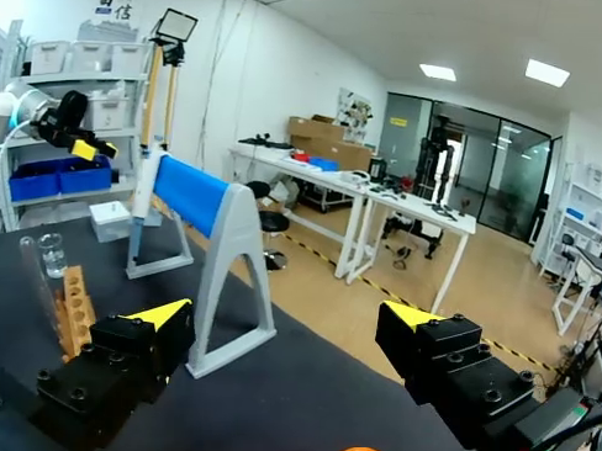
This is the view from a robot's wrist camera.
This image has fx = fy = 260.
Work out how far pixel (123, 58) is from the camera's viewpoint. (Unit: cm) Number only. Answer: 121.9
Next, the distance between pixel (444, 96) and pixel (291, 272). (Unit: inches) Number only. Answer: 198.4
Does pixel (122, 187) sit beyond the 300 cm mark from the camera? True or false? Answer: False.
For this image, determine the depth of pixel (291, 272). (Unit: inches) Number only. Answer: 80.5
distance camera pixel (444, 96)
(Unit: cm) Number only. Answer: 444.8
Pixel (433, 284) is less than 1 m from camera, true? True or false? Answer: False.
